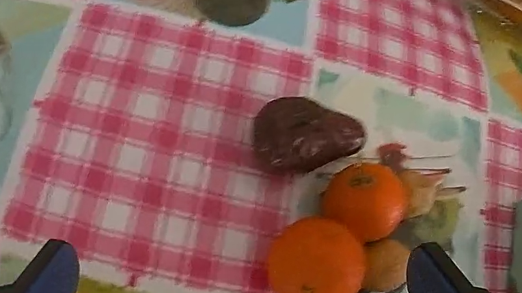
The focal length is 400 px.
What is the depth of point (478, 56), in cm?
24.5
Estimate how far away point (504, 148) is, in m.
0.221
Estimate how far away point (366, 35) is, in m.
0.225
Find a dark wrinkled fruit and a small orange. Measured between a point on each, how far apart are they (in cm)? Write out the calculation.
Dark wrinkled fruit: pixel (297, 136), depth ≈ 16.3 cm
Small orange: pixel (365, 197), depth ≈ 15.8 cm
Difference across the image ≈ 3.8 cm
Depth difference = 16.3 - 15.8 = 0.5 cm
Straight-line distance = √(difference across the image² + depth difference²) = √(3.8² + 0.5²) = 3.8 cm
